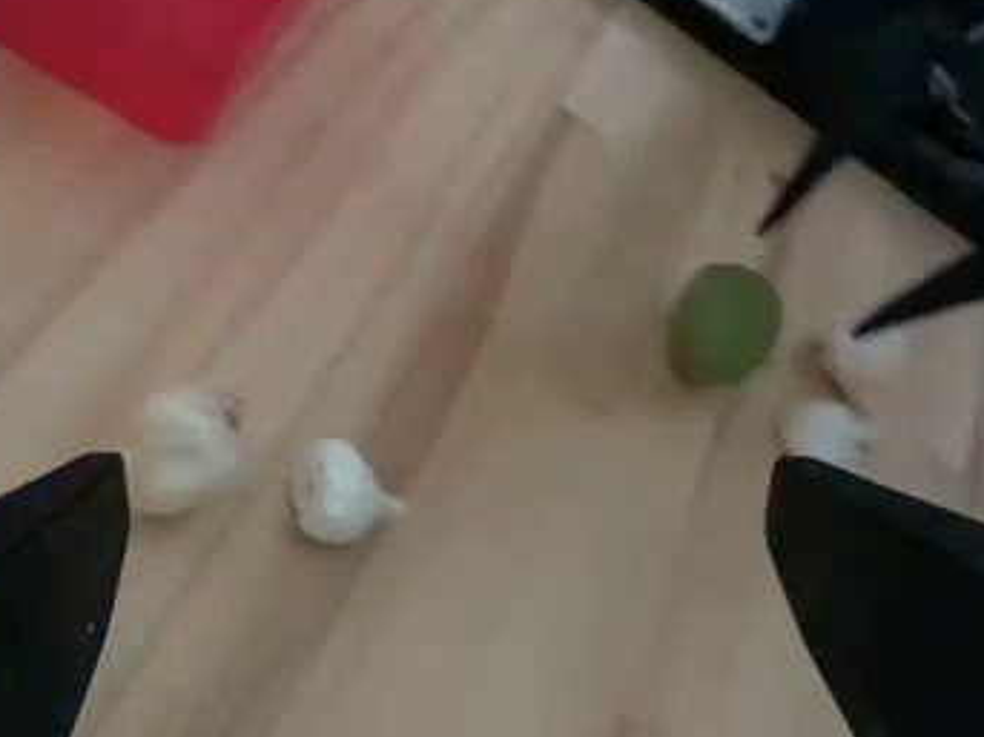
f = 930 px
Q: Of the white bulb @ x=827, y=434 or the garlic bulb @ x=345, y=506, which one would someone be wrong to call the one on the right in this photo?
A: the garlic bulb
Q: Scanning the photo from top to bottom, which of the green fruit @ x=727, y=311 or the garlic bulb @ x=345, y=506 would you reach first?
A: the green fruit
Q: A caption banner slides in from one edge of the photo. From which edge, bottom or top, must it come to cover the green fruit @ x=727, y=311 before the white bulb @ x=827, y=434?
A: top
Q: Which side edge of the frame is the green fruit @ x=727, y=311 farthest from: right or left?
A: left
Q: Would pulling the garlic bulb @ x=345, y=506 toward the white bulb @ x=827, y=434 mean dragging it to the right in the image?
A: yes
